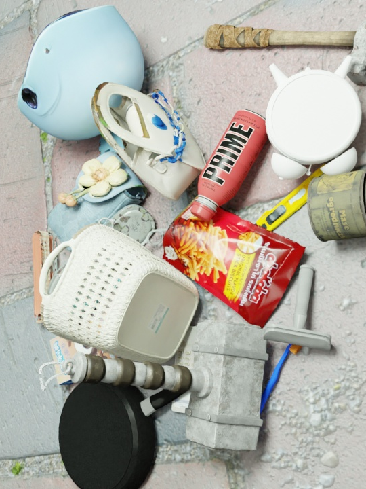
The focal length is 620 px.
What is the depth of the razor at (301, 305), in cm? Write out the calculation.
Edge pixels: (302, 264), (302, 347)
Real size across the view ≈ 11.5 cm
Apparent size = 347 − 264 = 83 px
Depth = focal length × real size ÷ apparent size = 620 × 11.5 ÷ 83 = 85.9 cm
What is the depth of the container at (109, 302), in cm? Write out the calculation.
Edge pixels: (42, 264), (190, 326)
Real size across the view ≈ 24.3 cm
Apparent size = √((190 − 42)² + (326 − 264)²) = 160 px
Depth = focal length × real size ÷ apparent size = 620 × 24.3 ÷ 160 = 94.2 cm
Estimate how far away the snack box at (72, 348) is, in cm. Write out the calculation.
Edge pixels: (51, 356), (114, 356)
Real size across the view ≈ 11.2 cm
Apparent size = 114 − 51 = 63 px
Depth = focal length × real size ÷ apparent size = 620 × 11.2 ÷ 63 = 110.2 cm
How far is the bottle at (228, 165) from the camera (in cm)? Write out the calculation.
Edge pixels: (258, 114), (198, 217)
Real size across the view ≈ 18.3 cm
Apparent size = √((258 − 198)² + (217 − 114)²) = 119 px
Depth = focal length × real size ÷ apparent size = 620 × 18.3 ÷ 119 = 95.3 cm
